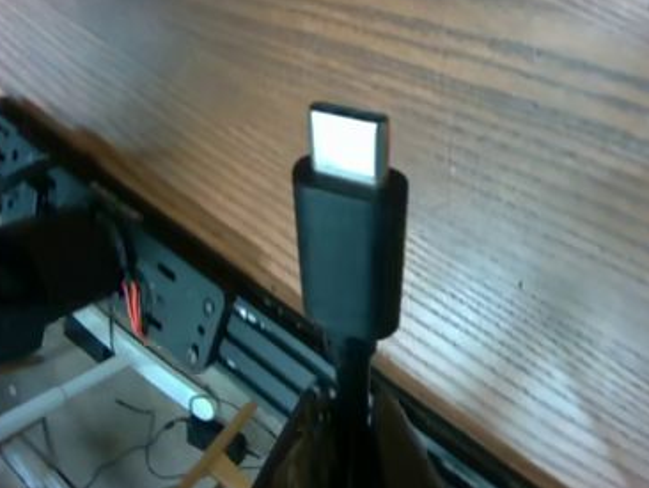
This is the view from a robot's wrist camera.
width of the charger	0.6 inches
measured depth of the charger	3.1 inches
